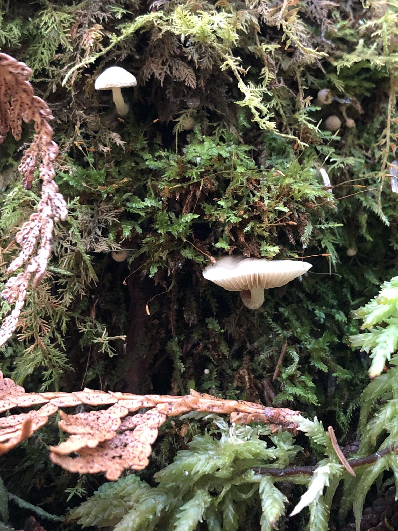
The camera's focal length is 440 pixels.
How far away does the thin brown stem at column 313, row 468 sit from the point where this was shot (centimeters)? 8.2
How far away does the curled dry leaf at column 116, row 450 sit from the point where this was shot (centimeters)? 7.0
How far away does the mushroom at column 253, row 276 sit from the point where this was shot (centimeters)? 9.2
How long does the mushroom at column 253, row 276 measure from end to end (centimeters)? 2.3
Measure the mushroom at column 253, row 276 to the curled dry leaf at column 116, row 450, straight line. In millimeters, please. 42
